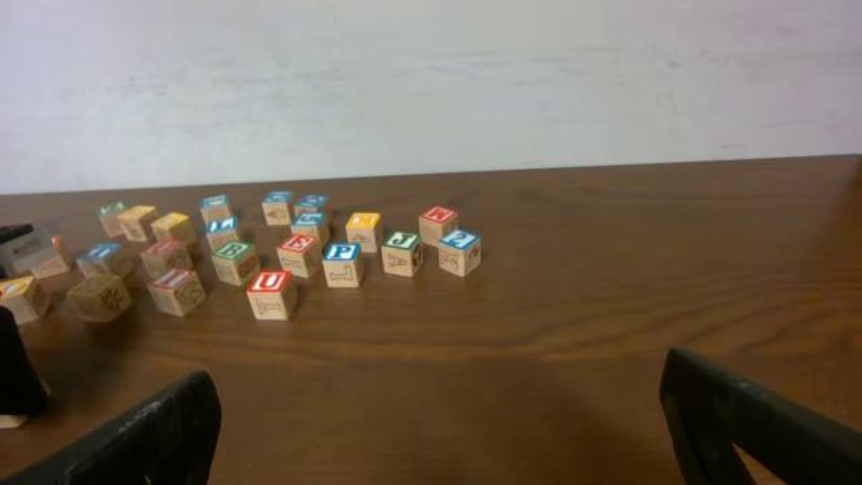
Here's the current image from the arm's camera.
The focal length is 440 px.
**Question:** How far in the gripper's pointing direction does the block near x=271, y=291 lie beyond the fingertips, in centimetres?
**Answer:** 23.6

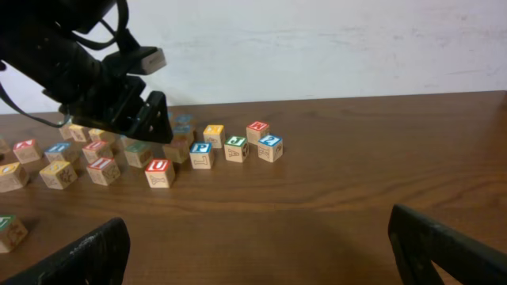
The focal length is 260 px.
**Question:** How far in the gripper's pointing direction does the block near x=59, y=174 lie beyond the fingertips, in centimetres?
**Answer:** 24.7

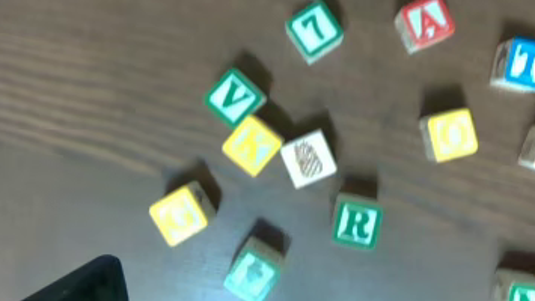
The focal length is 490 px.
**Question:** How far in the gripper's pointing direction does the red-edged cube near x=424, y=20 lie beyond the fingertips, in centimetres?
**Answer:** 25.9

